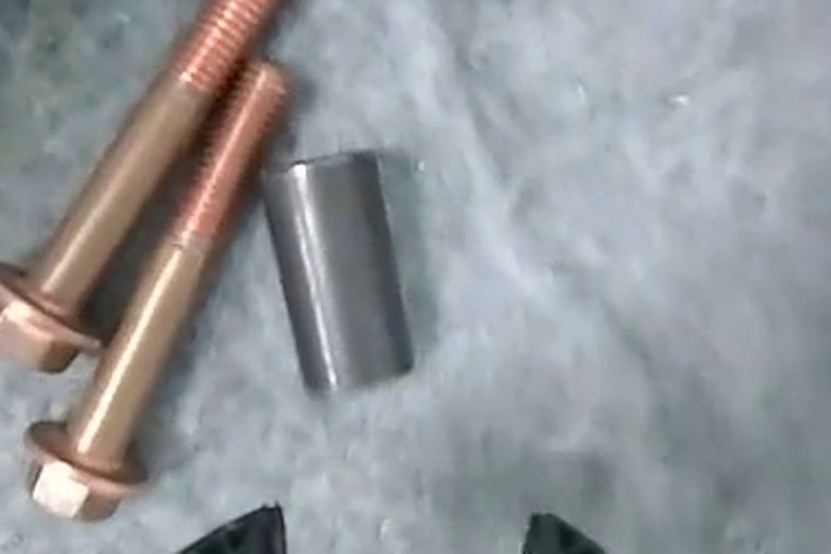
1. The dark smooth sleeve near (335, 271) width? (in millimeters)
~18 millimeters
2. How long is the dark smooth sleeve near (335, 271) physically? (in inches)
~1.4 inches
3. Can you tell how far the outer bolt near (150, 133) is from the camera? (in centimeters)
~14.8 centimeters
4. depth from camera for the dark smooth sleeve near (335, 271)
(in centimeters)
~14.9 centimeters
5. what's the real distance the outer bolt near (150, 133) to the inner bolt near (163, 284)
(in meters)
~0.023 meters
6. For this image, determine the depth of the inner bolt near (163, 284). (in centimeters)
~15.3 centimeters
